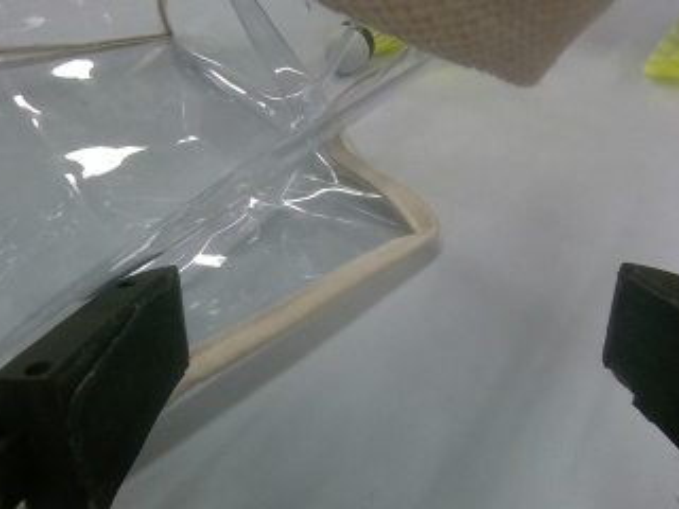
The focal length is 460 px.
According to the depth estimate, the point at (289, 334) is 15.2 cm from the camera.
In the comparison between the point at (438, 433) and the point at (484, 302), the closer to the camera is the point at (438, 433).
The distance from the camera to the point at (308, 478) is 12.1 cm.
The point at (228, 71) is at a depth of 27.8 cm.
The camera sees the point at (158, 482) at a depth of 11.7 cm.
